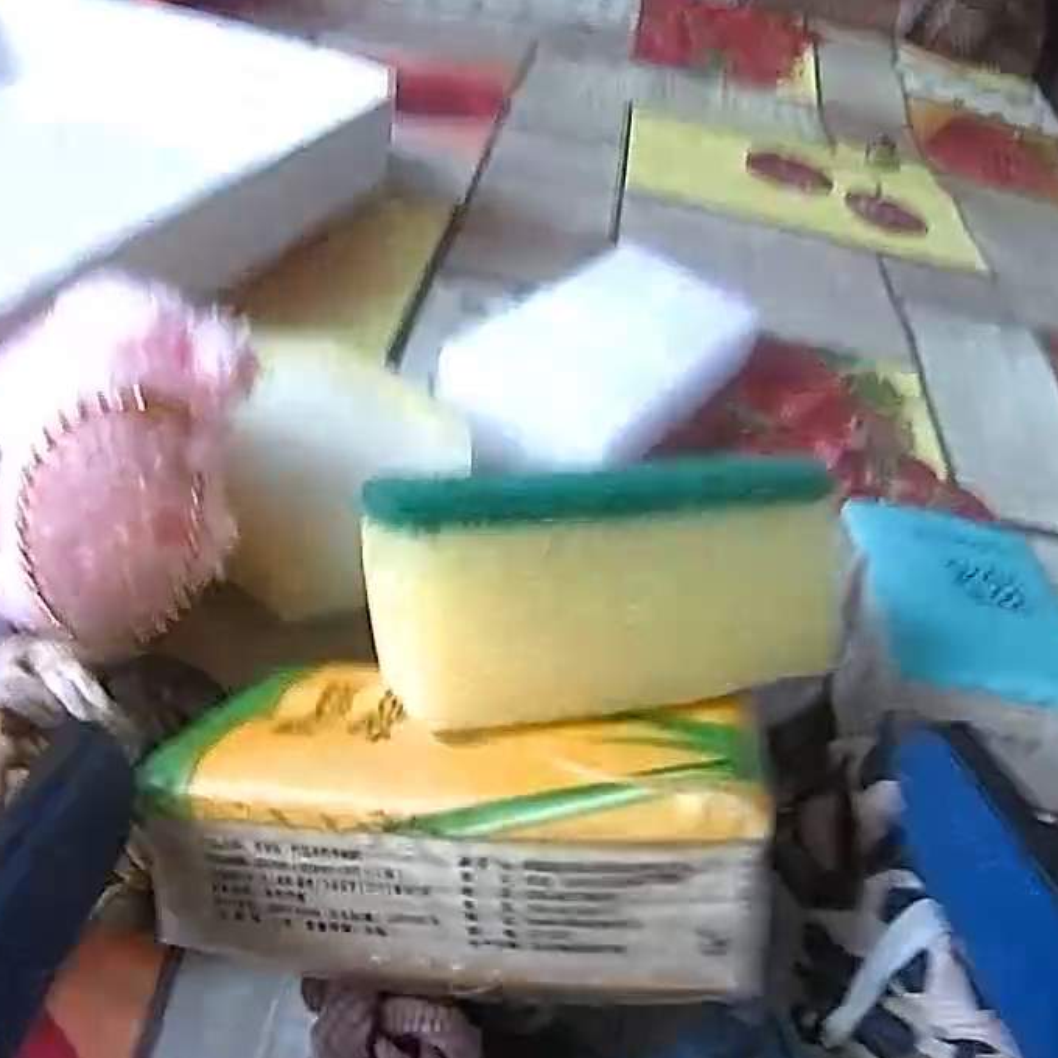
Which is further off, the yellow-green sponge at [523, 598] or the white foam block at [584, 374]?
The white foam block.

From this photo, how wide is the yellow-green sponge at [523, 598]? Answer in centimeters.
2.8cm.

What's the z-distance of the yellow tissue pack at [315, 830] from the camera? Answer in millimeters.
97mm.

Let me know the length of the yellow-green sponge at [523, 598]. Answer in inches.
2.2in.

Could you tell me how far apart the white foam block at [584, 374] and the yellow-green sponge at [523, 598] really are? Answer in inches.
5.0in.

